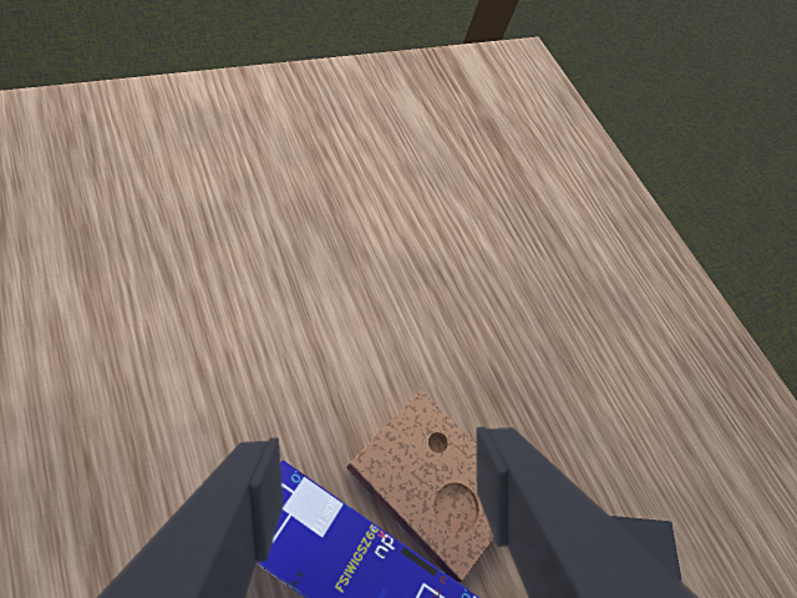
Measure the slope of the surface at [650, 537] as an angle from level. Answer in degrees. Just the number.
0
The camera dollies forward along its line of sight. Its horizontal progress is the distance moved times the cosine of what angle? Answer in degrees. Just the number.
60
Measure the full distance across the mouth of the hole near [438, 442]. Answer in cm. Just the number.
1
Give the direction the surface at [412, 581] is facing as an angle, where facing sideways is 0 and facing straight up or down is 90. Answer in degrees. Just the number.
90
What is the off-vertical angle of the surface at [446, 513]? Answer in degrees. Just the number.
90
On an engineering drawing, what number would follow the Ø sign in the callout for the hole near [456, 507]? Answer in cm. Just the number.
2
